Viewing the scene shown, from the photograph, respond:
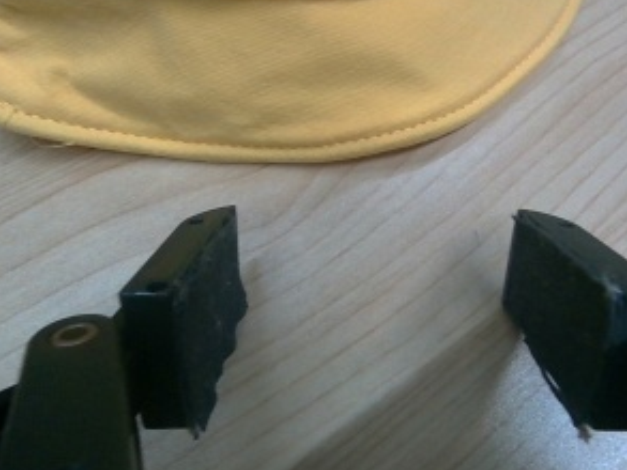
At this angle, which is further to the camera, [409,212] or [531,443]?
[409,212]

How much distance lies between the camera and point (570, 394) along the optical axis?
7.3 cm

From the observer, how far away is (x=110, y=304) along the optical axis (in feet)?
0.35

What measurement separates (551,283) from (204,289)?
5.7 cm

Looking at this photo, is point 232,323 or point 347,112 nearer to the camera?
point 232,323

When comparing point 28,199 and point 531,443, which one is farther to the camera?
point 28,199

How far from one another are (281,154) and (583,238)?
70 mm

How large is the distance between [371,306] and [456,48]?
0.07 metres

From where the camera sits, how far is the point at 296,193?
0.12m

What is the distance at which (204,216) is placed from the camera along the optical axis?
0.291 ft

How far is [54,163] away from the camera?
4.82 inches

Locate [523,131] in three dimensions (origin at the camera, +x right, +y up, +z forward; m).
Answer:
(0.057, 0.028, 0.123)

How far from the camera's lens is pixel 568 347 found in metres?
0.07

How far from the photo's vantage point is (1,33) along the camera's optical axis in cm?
10.5

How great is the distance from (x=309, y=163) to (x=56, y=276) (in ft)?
0.22

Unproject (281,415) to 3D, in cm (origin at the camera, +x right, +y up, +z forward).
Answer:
(-0.7, -3.8, 9.7)

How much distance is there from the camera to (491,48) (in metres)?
0.12

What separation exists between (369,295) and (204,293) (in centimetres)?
4.5

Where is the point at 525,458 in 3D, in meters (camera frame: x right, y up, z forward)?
(0.043, -0.045, 0.093)

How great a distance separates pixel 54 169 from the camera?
0.400 feet
